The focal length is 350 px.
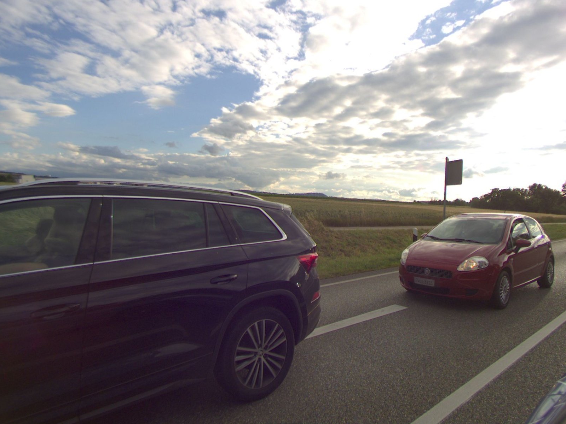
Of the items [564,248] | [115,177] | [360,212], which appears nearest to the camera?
[115,177]

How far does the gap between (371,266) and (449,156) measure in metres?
8.29

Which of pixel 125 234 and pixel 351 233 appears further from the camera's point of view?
pixel 351 233

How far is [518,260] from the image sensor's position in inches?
219

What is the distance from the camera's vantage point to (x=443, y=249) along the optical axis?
18.8 feet

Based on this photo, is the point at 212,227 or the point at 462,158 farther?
the point at 462,158

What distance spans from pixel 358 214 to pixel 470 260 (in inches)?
710

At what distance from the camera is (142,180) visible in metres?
2.57

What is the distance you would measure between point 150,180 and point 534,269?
684cm

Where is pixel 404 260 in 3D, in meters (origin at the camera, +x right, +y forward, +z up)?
(2.21, 6.40, -0.86)

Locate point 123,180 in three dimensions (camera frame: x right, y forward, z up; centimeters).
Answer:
(-108, 237, 21)

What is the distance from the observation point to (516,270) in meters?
5.61

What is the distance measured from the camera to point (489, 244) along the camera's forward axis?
18.3 feet

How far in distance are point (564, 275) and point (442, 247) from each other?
4610 millimetres

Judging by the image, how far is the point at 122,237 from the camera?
2.28 metres

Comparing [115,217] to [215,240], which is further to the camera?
[215,240]

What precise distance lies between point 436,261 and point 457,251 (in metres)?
0.40

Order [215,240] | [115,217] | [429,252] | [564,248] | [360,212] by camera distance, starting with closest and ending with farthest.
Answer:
[115,217]
[215,240]
[429,252]
[564,248]
[360,212]

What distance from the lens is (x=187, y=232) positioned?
103 inches

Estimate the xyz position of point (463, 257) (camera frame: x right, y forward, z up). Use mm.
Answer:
(2788, 5405, -669)

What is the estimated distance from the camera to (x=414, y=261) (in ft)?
19.1

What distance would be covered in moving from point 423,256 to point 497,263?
1.05 metres

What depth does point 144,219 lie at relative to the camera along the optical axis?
238 centimetres
